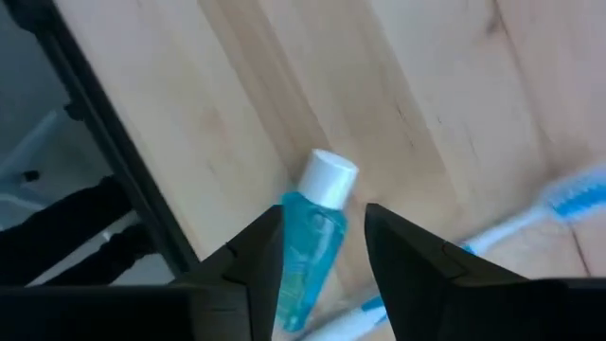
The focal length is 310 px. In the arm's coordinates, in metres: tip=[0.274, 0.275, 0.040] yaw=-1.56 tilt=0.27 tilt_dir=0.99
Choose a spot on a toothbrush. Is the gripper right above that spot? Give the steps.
Toothbrush: at (571, 198)
Where the gripper would land: (338, 200)
Error right in the picture: about 0.093 m
Error up in the picture: about 0.003 m
Picture right, in the arm's axes = (cos(yaw), sin(yaw)) = (cos(-1.56), sin(-1.56)) = (0.011, -1.000)
Picture up, in the arm's axes = (-sin(yaw), cos(yaw)) = (1.000, 0.011)
Move = error right * picture right + error up * picture up = 0.093 * (0.011, -1.000) + 0.003 * (1.000, 0.011) = (0.004, -0.093) m
New position = tip + move = (0.274, 0.275) + (0.004, -0.093) = (0.278, 0.182) m
Length of the move = sqrt(0.004^2 + (-0.093)^2) = 0.093 m
Lined up (within 0.02 m)? 0.093 >= 0.02, so no
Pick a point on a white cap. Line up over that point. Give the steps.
White cap: at (327, 181)
Where the gripper would land: (338, 200)
Error right in the picture: about -0.006 m
Error up in the picture: about 0.008 m
Picture right, in the arm's axes = (cos(yaw), sin(yaw)) = (cos(-1.56), sin(-1.56)) = (0.011, -1.000)
Picture up, in the arm's axes = (-sin(yaw), cos(yaw)) = (1.000, 0.011)
Move = error right * picture right + error up * picture up = -0.006 * (0.011, -1.000) + 0.008 * (1.000, 0.011) = (0.008, 0.006) m
New position = tip + move = (0.274, 0.275) + (0.008, 0.006) = (0.282, 0.281) m
Length of the move = sqrt(0.008^2 + 0.006^2) = 0.010 m
Lined up to begin with (within 0.02 m)? 0.010 < 0.02, so yes
